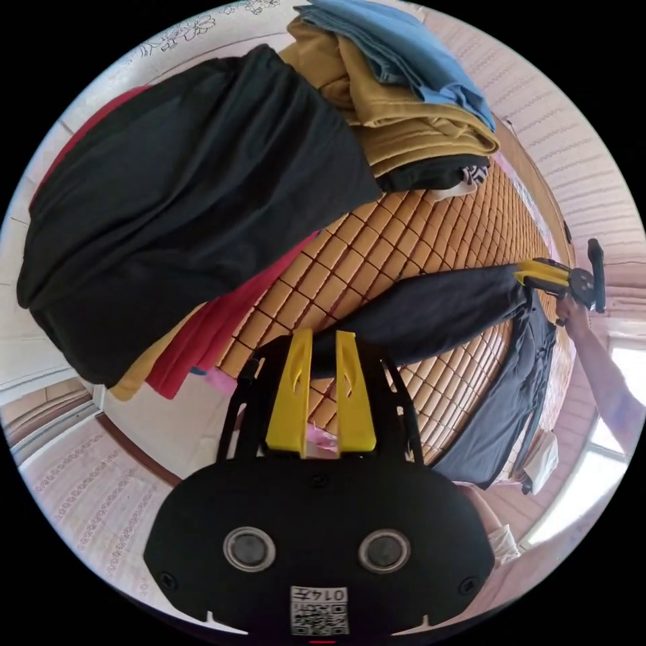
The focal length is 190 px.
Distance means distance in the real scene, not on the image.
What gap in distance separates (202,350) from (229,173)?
0.142 metres

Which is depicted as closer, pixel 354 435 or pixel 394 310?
pixel 354 435

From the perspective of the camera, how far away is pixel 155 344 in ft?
0.353

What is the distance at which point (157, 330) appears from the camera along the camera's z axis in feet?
0.337

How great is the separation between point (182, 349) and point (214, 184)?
0.130 metres

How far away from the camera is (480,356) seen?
0.304 metres

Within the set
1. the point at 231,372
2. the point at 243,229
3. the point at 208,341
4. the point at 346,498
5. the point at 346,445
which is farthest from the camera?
the point at 231,372

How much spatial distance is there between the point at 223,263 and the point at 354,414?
116mm

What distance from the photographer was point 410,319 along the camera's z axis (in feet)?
0.827

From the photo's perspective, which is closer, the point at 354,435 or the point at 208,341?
the point at 354,435

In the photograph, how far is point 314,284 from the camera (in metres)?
0.229

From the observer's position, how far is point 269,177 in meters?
0.096

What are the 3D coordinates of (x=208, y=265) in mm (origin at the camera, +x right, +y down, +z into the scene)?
(-75, -40, 104)

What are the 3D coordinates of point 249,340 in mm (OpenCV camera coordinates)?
(-91, 14, 216)

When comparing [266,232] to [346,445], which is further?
[266,232]

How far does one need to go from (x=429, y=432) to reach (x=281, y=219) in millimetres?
379

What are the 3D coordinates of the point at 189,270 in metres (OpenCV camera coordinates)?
(-0.087, -0.036, 0.099)

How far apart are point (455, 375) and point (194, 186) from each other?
0.417m

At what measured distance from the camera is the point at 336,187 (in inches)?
4.77

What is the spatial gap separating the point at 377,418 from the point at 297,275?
7.62 inches

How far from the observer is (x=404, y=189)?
8.50 inches

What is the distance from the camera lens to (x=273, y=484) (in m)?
0.043

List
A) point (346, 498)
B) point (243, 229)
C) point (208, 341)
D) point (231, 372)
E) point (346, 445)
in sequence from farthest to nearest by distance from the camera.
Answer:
point (231, 372)
point (208, 341)
point (243, 229)
point (346, 445)
point (346, 498)
